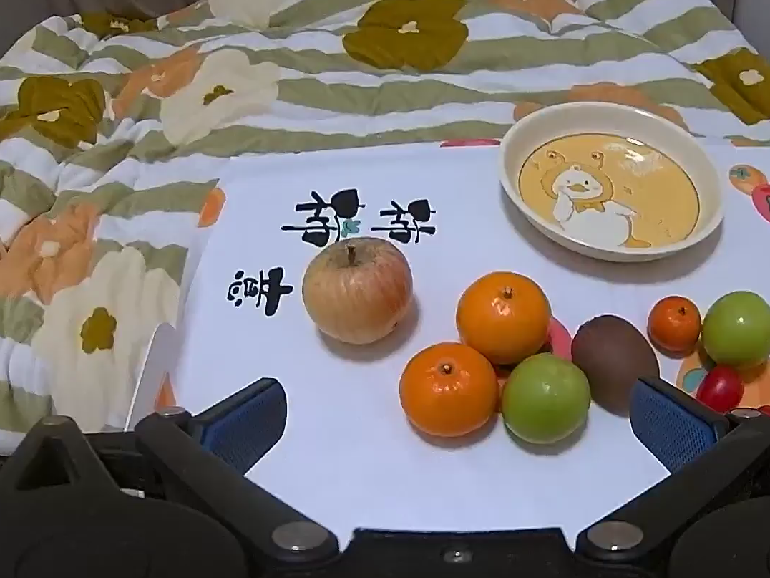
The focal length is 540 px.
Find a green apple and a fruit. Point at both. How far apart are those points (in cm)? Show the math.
Green apple: at (546, 395), depth ≈ 29.3 cm
Fruit: at (502, 311), depth ≈ 32.8 cm
Offset across the image ≈ 5.0 cm
Depth offset = 32.8 − 29.3 = 3.5 cm
Distance = √(offset across the image² + depth offset²) = √(5.0² + 3.5²) = 6.1 cm
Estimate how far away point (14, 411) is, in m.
0.55
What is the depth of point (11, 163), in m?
0.74
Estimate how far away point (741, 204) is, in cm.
45.1
